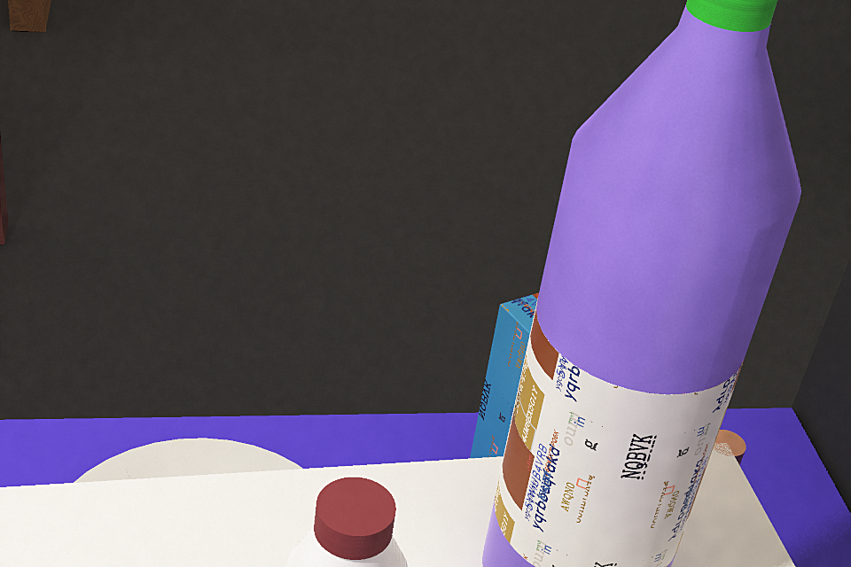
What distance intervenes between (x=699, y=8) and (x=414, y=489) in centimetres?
31.1

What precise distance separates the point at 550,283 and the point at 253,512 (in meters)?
0.21

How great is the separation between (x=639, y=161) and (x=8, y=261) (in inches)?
71.82

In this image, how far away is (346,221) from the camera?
2320 millimetres

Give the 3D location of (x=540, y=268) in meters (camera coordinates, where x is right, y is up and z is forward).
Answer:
(0.205, 0.026, 2.274)

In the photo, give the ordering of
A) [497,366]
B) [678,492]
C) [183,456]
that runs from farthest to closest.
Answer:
[183,456] > [497,366] > [678,492]

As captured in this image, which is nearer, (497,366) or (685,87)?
(685,87)

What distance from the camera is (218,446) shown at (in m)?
0.92

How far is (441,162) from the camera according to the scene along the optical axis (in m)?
2.53

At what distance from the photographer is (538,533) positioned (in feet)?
1.83

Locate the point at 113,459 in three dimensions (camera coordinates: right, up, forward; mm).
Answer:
(-221, -125, 900)

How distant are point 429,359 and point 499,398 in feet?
3.86

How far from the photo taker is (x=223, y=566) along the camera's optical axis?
1.958 ft

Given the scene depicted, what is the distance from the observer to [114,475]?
0.89m

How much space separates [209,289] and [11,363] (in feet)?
1.15

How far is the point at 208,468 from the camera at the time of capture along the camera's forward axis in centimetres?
91.1

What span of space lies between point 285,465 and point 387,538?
0.45 meters

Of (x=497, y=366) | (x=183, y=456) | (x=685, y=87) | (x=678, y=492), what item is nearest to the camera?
(x=685, y=87)

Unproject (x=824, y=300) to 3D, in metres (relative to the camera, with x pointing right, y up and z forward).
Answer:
(0.723, -0.031, 2.301)

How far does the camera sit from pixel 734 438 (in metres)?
0.71

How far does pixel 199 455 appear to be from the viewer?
0.92m

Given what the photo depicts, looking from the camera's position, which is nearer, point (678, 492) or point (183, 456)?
point (678, 492)

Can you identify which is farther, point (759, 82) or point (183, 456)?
point (183, 456)
